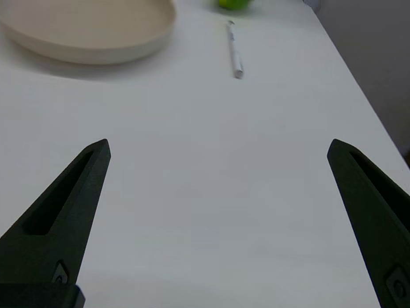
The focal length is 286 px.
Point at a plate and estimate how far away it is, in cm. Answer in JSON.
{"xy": [84, 33], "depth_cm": 34.3}
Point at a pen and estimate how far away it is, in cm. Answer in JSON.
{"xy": [235, 50], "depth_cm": 38.2}
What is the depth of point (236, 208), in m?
0.227
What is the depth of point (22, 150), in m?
0.225
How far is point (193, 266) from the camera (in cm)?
19.1
